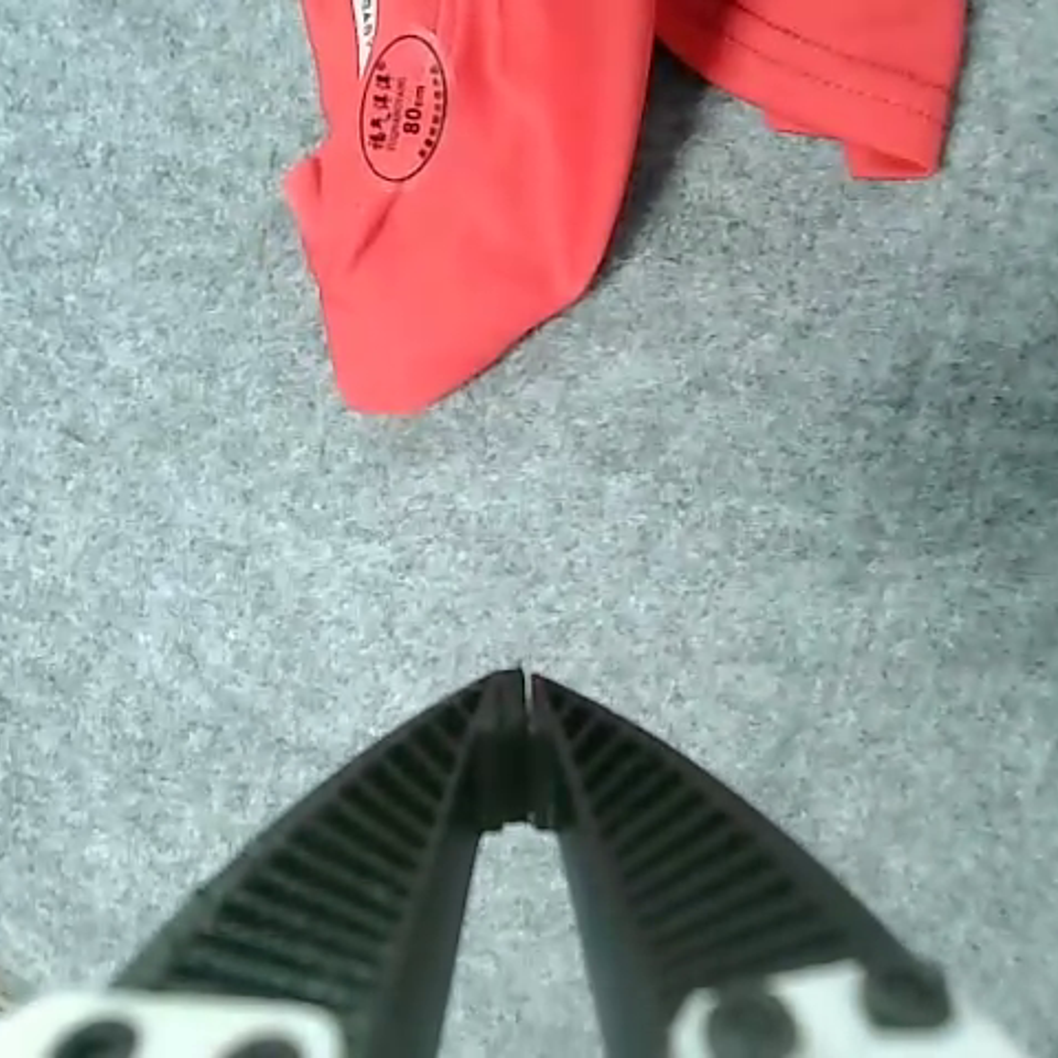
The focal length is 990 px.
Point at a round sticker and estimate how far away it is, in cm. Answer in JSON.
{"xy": [404, 87], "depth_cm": 23.5}
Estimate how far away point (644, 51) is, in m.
0.194
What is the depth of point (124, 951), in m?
0.286
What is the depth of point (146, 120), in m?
0.273
